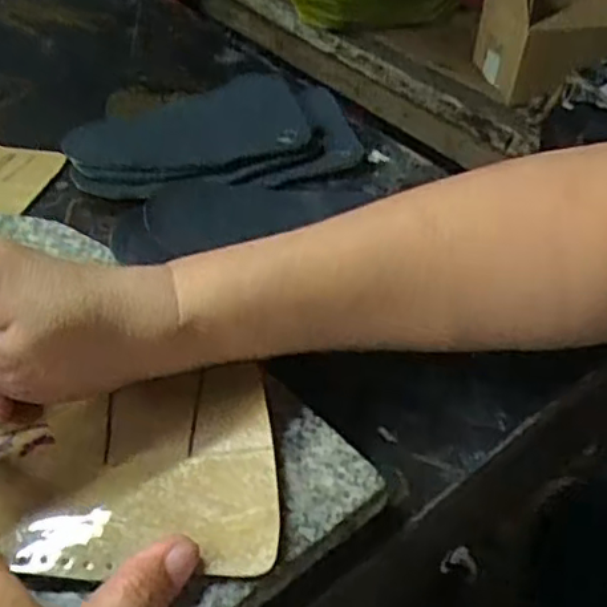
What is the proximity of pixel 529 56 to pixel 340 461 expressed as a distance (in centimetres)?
82.7

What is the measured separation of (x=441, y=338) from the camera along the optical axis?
315mm

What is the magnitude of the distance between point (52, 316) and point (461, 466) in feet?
0.566

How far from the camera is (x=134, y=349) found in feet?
0.914

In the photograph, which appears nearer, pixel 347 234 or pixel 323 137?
pixel 347 234

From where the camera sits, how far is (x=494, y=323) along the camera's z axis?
0.312 metres

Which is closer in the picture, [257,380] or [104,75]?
[257,380]

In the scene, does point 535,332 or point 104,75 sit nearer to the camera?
point 535,332

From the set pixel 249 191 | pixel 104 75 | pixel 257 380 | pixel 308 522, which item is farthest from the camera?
pixel 104 75

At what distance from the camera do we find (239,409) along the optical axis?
307 millimetres

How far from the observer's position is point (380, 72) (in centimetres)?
113.9

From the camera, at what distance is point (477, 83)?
107.1 centimetres

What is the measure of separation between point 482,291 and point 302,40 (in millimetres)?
1061

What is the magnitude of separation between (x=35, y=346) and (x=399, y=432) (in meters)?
0.155

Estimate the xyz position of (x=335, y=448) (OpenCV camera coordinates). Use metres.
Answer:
(0.012, 0.056, 0.305)

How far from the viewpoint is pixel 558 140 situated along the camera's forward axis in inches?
29.00

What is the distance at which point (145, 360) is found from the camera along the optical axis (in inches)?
11.11

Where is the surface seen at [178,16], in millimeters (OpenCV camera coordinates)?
(-98, -225, 596)

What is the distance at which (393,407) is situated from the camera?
0.339 meters

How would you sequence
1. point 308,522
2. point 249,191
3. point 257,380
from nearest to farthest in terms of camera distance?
1. point 308,522
2. point 257,380
3. point 249,191

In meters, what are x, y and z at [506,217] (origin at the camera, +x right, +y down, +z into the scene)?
(0.077, -0.033, 0.303)

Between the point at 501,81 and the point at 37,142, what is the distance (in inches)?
29.09

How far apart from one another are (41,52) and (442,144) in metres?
0.665
